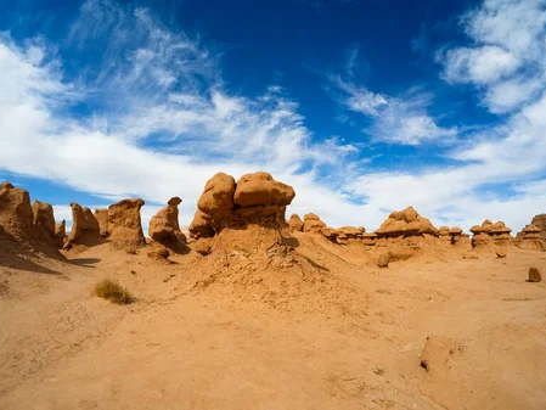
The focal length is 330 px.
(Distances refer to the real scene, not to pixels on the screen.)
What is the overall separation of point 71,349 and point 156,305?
251 centimetres

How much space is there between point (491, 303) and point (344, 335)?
4739 mm

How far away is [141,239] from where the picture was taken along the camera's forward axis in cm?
1904

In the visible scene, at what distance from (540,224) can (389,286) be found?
29369mm

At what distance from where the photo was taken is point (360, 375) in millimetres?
4648

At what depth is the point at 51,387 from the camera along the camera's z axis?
3.71 meters

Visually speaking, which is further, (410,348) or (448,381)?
(410,348)

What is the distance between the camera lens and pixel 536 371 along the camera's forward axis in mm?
4663

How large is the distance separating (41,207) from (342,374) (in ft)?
48.3

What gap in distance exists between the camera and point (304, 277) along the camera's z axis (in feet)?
26.2

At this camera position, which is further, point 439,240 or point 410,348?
point 439,240

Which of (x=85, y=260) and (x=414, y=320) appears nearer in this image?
(x=414, y=320)

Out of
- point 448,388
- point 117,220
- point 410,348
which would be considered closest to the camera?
point 448,388

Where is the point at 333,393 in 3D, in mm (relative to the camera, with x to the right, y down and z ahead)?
(733, 2283, 4003)

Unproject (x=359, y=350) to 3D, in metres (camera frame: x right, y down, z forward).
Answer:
(1.46, 2.48, 5.63)

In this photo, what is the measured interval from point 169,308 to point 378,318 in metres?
4.68

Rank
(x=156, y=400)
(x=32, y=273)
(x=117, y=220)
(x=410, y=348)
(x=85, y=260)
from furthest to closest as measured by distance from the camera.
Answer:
(x=117, y=220), (x=85, y=260), (x=32, y=273), (x=410, y=348), (x=156, y=400)

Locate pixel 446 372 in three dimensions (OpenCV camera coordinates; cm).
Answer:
(245, 237, 469)

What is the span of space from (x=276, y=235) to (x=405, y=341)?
3.77 metres

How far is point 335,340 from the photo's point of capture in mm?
5963

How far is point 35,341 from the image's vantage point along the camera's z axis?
5.19 metres

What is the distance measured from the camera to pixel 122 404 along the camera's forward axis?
342 centimetres

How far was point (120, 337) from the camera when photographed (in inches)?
217
